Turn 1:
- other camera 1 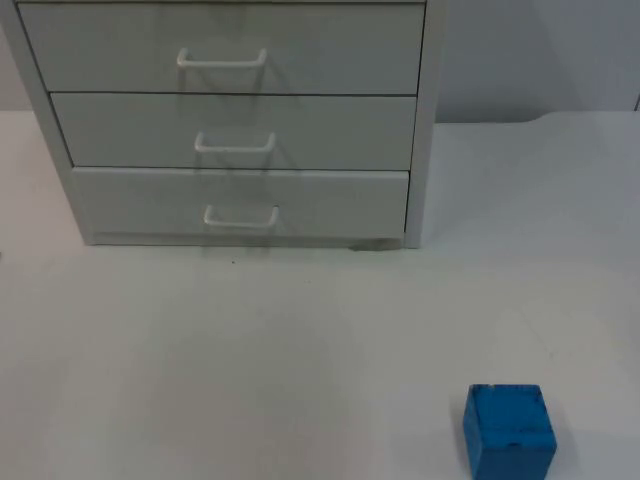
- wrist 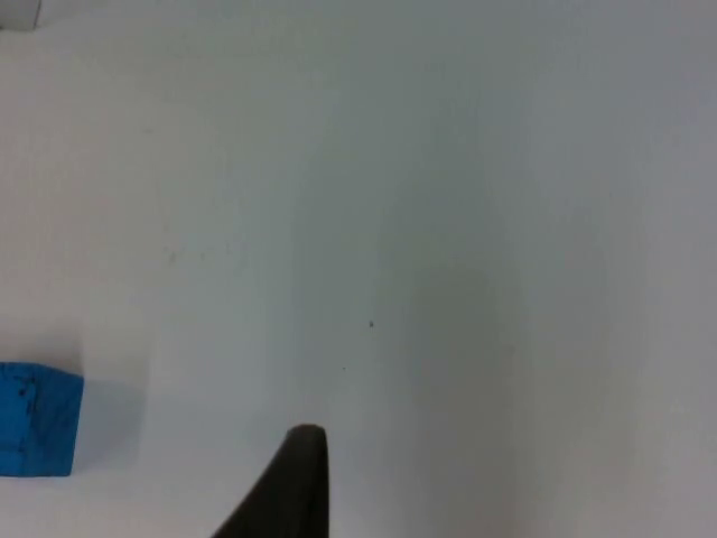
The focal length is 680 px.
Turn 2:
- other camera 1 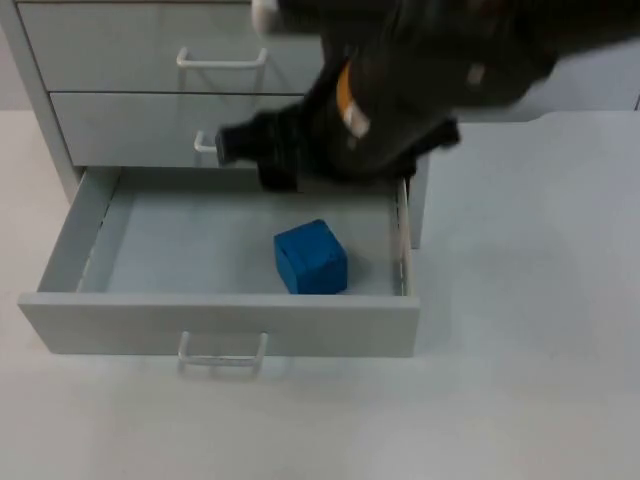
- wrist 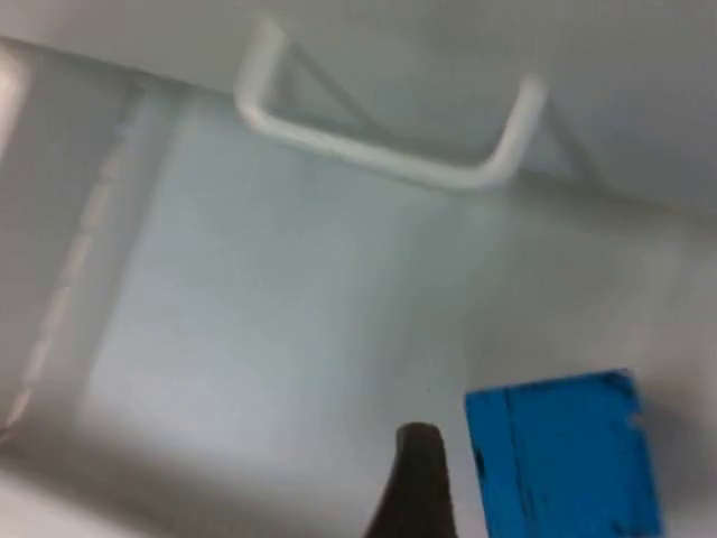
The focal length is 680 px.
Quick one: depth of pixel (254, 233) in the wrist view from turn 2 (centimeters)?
Depth: 30.2 cm.
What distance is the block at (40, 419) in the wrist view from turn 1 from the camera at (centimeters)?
31.1 cm.
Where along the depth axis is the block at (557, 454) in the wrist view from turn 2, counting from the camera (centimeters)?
Around 21.1 cm.
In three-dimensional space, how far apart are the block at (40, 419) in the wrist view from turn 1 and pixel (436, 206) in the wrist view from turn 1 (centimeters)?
Somewhere around 22.3 cm.
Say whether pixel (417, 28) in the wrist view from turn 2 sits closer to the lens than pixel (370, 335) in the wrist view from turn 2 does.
Yes.
